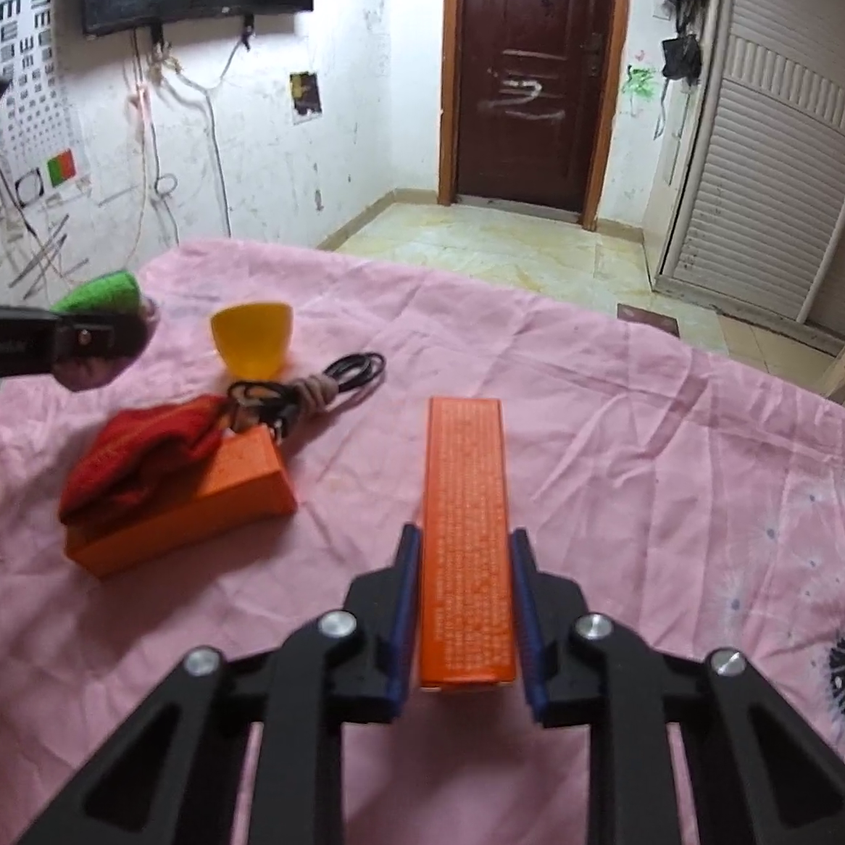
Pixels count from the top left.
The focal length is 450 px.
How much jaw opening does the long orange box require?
0.9 inches
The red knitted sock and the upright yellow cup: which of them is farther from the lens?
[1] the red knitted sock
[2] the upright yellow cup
2
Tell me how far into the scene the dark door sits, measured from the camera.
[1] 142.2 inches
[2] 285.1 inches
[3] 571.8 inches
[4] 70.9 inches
4
